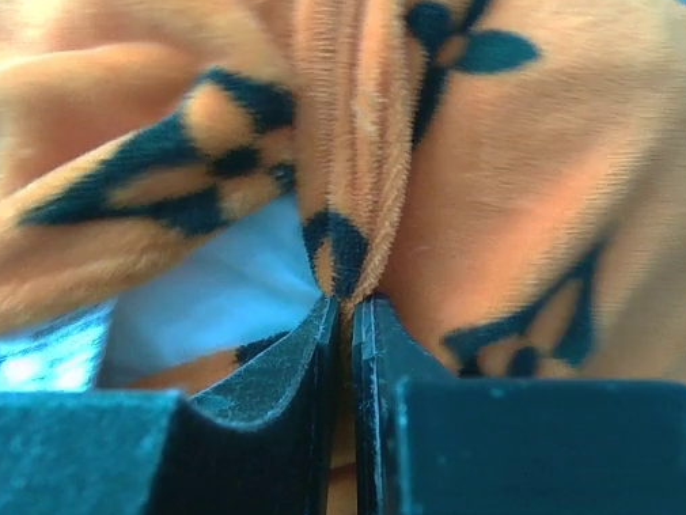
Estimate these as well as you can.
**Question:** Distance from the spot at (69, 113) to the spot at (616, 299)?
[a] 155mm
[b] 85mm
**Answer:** [a] 155mm

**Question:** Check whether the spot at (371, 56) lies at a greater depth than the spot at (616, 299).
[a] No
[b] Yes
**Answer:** [a] No

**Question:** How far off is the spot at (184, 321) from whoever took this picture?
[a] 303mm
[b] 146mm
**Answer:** [b] 146mm

